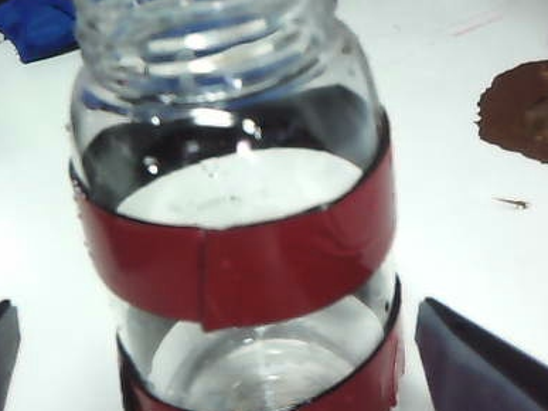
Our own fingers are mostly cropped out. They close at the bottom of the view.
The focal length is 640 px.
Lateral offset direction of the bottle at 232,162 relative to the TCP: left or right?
right
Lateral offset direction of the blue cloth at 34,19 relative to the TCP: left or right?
left
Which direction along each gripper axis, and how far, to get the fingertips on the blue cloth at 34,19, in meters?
left 0.13, down 0.09 and forward 0.41
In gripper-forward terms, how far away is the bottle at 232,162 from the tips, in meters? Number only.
0.02
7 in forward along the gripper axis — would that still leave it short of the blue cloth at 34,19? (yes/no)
yes
